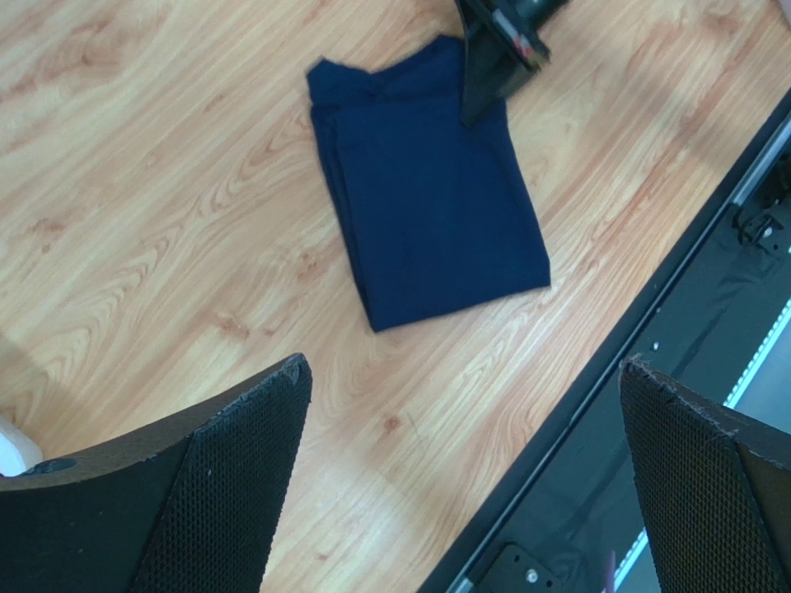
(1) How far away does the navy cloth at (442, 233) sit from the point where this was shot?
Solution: I'd say 0.529 m.
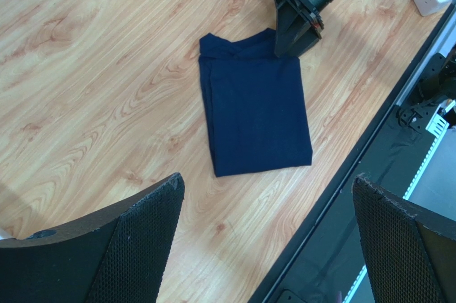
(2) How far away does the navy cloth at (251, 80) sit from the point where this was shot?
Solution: I'd say 0.562 m.
